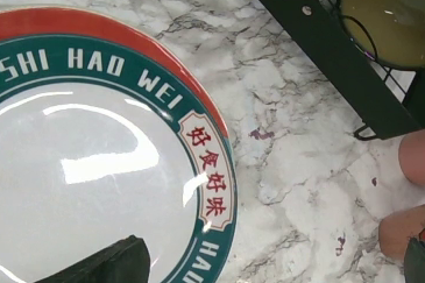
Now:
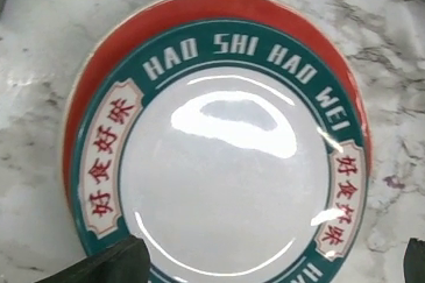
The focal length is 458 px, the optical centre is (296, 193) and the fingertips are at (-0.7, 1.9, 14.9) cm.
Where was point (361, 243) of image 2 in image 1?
[252, 203]
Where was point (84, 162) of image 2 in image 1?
out of view
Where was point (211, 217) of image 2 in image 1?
[81, 239]
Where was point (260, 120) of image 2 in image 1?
[89, 127]
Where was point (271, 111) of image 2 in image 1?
[97, 114]
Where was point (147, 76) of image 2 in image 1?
out of view
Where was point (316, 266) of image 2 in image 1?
[210, 241]
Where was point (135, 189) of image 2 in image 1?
out of view
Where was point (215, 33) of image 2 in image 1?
out of view
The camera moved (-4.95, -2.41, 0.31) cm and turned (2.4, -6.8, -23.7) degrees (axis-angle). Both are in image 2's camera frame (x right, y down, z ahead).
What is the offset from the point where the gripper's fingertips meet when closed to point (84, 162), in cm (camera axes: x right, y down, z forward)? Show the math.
In image 1: out of view, so can't triangulate
Depth by eye ≈ 24.1 cm
Right of the camera = (x - centre x) × depth / focal length = (84 - 296) × 24.1 / 458 = -11.2 cm
Down from the camera = (y - centre y) × depth / focal length = (162 - 193) × 24.1 / 458 = -1.6 cm
Offset = (right, down, depth) - fingertips = (-11.2, -1.6, 24.1) - (-0.7, 1.9, 14.9) = (-10.5, -3.5, 9.2) cm
Between the fingers? no
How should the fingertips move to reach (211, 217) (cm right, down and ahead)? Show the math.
In image 1: (81, 239)
Lens distortion: small
Corrected for the turn = (81, 239) rotated by (-2.4, 6.8, 23.7) degrees = (138, 180)
Shift in x = 138 - 211 = -73 px
Pixels from centre = 138 - 296 = -158 px
Depth = (focal length × move right - pixels from centre × move ahead) / shift = (458 × (-4.95) - (-158) × 0.31) / (-73) = (-2267.1 - (-48.98)) / (-73) = -2218.12 / (-73) = 30.4 cm
Right of the camera = (x - centre x) × depth / focal length = (211 - 296) × 30.4 / 458 = -5.6 cm
Down from the camera = (y - centre y) × depth / focal length = (217 - 193) × 30.4 / 458 = 1.6 cm
Offset = (right, down, depth) - fingertips = (-5.6, 1.6, 30.4) - (-0.7, 1.9, 14.9) = (-4.9, -0.3, 15.5) cm
Between the fingers? no
